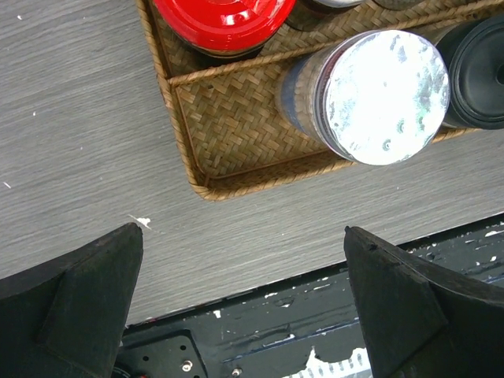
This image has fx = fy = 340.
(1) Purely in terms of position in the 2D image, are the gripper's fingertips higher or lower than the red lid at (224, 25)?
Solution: lower
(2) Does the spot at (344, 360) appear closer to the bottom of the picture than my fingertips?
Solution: yes
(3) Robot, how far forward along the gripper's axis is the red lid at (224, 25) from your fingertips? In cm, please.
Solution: 6.5
